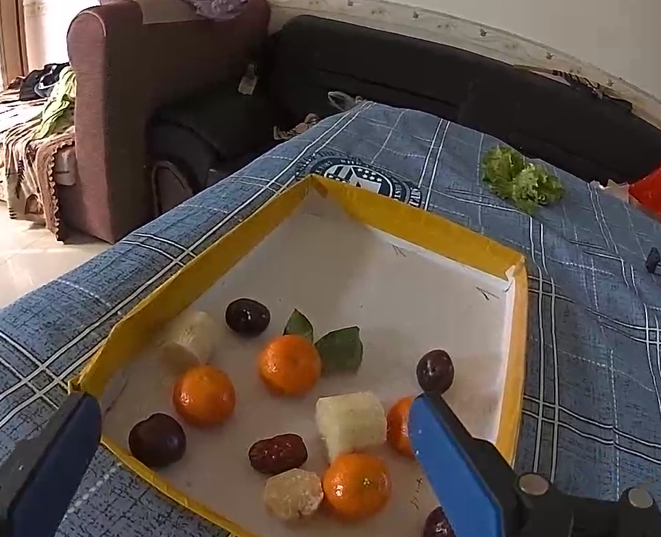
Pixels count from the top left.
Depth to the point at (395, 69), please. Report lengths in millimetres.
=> It's roughly 1514 mm from the lens.
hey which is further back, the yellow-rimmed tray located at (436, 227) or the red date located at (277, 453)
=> The yellow-rimmed tray is farther.
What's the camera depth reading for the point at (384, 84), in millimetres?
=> The point at (384, 84) sits about 1537 mm away.
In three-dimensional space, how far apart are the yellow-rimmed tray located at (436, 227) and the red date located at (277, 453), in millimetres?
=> Around 267 mm, point to point.
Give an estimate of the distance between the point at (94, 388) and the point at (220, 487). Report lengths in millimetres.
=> ~86 mm
